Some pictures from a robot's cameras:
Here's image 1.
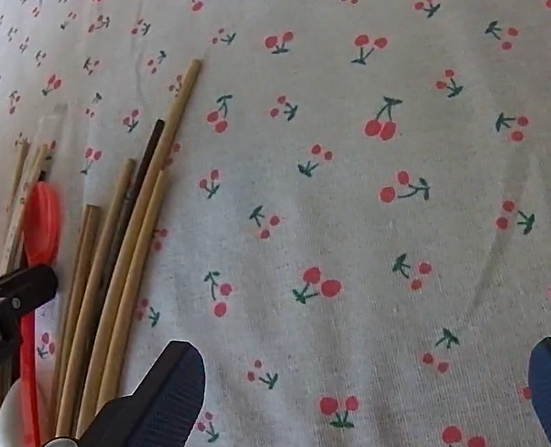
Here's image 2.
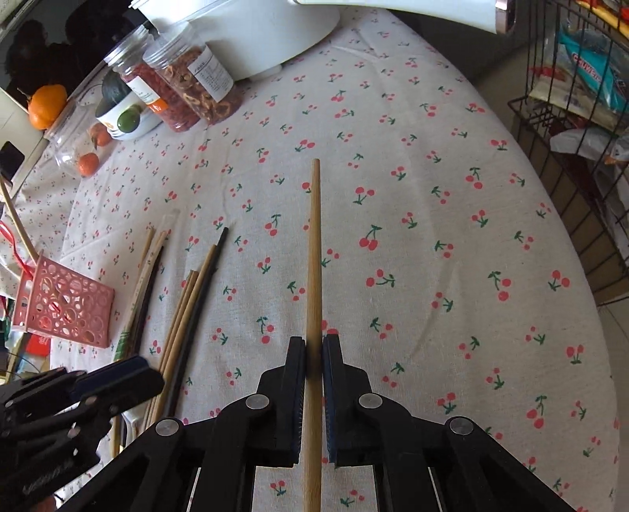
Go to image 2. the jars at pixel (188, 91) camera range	9.6 in
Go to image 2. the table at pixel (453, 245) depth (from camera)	6.5 in
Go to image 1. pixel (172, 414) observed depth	4.0 in
